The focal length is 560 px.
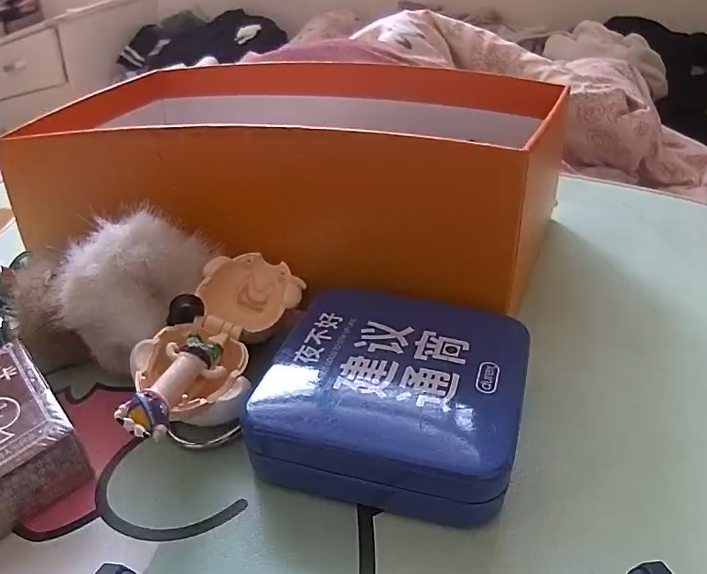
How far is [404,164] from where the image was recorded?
0.502 ft

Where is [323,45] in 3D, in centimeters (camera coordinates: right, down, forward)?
(-2.6, -20.4, 43.8)

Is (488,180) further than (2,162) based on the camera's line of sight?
No

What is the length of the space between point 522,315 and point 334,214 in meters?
0.074

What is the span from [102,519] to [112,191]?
0.398 feet

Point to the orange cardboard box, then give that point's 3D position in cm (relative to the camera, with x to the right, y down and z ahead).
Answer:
(291, 190), at (-1.9, -3.0, 17.1)

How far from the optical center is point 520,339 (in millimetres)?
144

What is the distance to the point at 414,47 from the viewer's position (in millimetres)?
643

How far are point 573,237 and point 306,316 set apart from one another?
0.147 m

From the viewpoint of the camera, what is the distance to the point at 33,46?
1.254m

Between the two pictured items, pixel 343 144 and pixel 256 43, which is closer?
pixel 343 144

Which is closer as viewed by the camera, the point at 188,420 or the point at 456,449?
the point at 456,449

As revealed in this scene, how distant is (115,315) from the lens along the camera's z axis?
152 millimetres

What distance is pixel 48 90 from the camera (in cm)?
132.0

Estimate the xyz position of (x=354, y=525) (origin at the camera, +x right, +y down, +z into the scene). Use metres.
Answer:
(0.000, 0.054, 0.119)

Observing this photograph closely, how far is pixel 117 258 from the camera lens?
0.498 ft

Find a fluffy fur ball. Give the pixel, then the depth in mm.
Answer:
(108, 281), 150 mm

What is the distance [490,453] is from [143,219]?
119 millimetres

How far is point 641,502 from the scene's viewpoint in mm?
118
